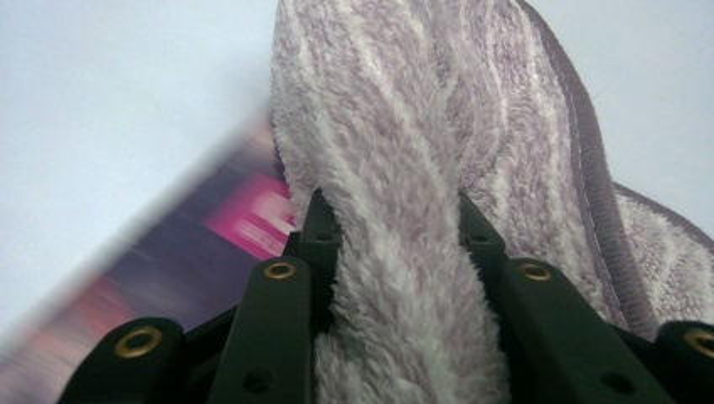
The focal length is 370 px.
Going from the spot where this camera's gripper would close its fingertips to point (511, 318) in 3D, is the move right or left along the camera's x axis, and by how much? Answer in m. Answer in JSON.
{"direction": "right", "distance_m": 0.019}

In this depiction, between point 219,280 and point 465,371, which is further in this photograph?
point 219,280

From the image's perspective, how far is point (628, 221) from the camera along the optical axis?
10.9 cm

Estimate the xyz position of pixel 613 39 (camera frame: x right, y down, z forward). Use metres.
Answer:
(0.126, -0.080, 0.178)

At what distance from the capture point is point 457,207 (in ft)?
0.290

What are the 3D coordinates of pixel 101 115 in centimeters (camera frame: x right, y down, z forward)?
(-9.8, -3.3, 14.0)

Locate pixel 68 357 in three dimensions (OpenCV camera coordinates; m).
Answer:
(-0.078, 0.042, 0.098)

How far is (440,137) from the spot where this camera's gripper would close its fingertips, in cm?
3.1

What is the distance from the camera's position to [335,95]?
0.312ft

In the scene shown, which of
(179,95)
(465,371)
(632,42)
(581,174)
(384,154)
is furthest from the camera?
(632,42)

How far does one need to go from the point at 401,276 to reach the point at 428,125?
0.140 feet

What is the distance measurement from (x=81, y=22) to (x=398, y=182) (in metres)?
0.168

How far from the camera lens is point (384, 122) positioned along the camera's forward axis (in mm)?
92

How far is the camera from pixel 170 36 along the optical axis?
160 mm

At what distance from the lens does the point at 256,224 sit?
0.377 feet

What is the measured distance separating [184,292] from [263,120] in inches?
2.69

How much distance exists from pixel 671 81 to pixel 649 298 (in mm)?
129

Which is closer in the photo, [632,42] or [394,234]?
[394,234]

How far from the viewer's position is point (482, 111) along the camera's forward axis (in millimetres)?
125

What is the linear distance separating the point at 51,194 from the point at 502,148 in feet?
0.506

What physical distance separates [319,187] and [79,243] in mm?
86

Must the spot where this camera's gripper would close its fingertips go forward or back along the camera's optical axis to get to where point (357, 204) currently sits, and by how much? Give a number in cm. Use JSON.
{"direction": "back", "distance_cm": 3.0}

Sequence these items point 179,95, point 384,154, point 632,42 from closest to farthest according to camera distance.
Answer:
point 384,154 < point 179,95 < point 632,42

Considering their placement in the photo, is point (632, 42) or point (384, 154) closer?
point (384, 154)

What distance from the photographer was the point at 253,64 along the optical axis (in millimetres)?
156

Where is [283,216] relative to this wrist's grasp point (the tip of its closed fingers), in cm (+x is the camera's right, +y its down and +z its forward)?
(-3.2, -0.2, 0.3)

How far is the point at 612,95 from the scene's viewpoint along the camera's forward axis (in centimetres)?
16.2
